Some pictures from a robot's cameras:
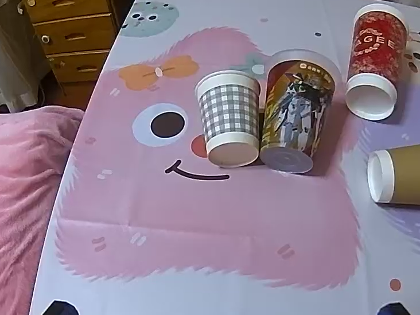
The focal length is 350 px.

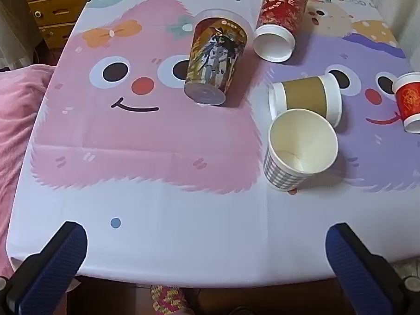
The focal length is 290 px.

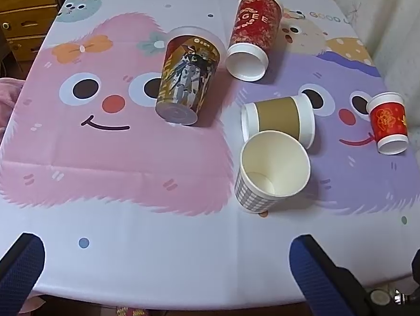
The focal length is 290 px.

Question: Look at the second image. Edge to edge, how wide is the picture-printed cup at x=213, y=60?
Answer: 6.2 cm

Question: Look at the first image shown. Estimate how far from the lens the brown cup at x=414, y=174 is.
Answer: 31.8 cm

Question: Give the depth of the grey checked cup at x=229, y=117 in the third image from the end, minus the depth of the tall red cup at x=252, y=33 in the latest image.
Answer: -5.8 cm

